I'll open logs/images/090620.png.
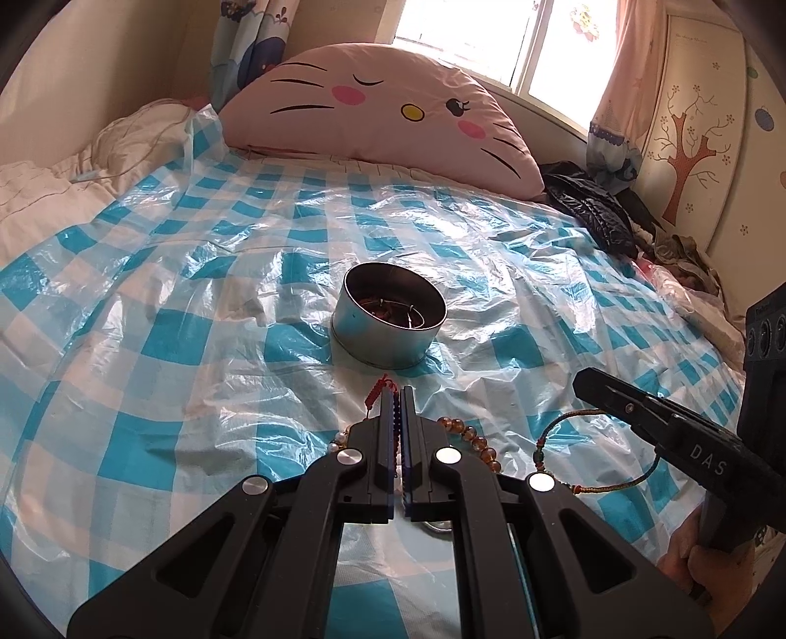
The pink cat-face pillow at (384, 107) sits 28 inches from the camera.
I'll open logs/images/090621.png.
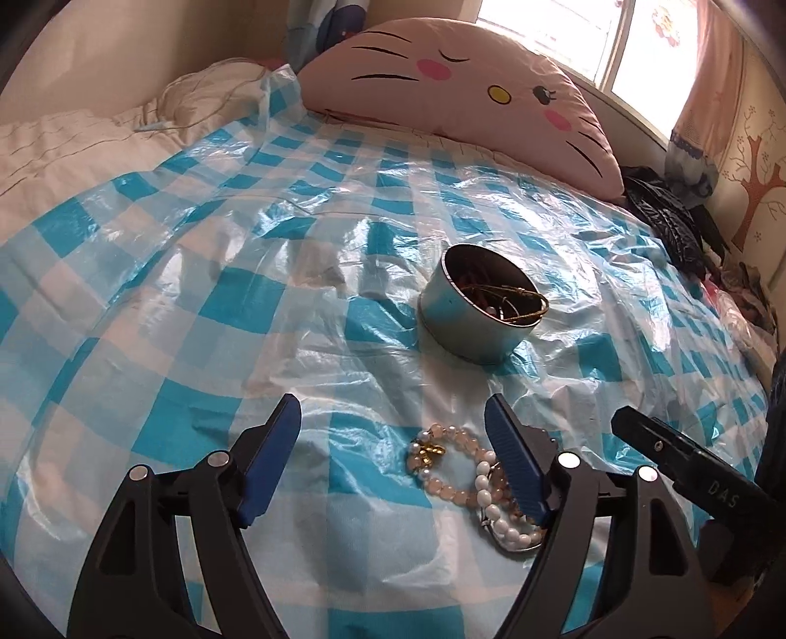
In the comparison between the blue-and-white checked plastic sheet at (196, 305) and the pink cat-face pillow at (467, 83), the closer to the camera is the blue-and-white checked plastic sheet.
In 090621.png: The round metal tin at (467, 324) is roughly 3 inches across.
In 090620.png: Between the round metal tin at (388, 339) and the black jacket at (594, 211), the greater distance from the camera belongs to the black jacket.
